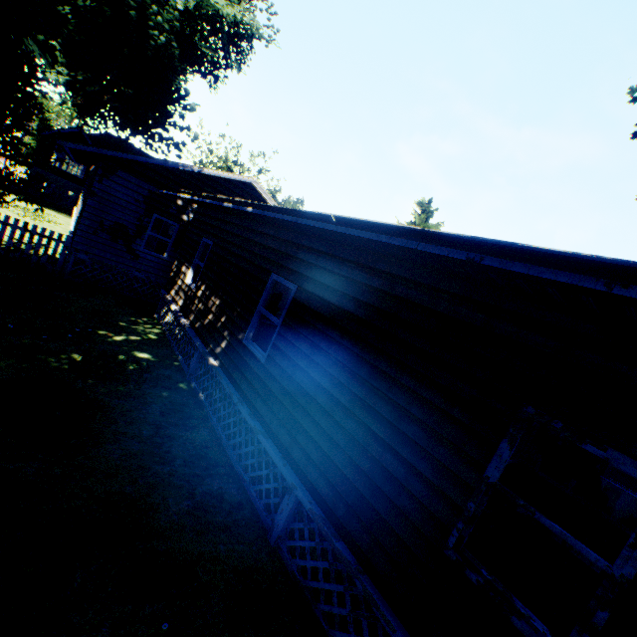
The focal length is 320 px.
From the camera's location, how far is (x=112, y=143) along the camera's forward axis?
138ft

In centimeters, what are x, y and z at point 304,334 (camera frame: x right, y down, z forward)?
(-24, 28, 537)

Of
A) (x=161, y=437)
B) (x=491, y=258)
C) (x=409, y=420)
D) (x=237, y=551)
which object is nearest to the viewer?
(x=491, y=258)

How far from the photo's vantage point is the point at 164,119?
954 inches

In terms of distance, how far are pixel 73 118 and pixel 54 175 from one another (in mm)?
63788

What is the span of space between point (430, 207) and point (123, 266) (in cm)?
2278

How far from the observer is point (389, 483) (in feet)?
11.8

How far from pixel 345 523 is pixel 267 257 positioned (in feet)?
16.9

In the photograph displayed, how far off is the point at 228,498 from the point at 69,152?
55.0 ft

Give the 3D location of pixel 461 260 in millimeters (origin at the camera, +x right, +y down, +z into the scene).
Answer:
(1052, -429, 2346)

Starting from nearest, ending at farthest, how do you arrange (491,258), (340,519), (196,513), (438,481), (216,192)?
(491,258)
(438,481)
(340,519)
(196,513)
(216,192)

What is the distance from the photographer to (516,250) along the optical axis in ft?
6.47

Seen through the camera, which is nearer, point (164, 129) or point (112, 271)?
point (112, 271)

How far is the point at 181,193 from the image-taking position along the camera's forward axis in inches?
347

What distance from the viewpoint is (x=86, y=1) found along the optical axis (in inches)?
715

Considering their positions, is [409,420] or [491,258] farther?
[409,420]

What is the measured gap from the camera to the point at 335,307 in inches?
196

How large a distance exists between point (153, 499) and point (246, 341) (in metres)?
3.10

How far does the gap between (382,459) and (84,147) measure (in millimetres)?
13136

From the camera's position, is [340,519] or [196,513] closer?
[340,519]

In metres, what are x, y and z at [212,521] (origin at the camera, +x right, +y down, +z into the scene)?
(-1.55, 2.95, 4.64)

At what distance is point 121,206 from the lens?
12.1 meters

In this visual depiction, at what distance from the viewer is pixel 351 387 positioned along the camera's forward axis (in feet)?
14.2
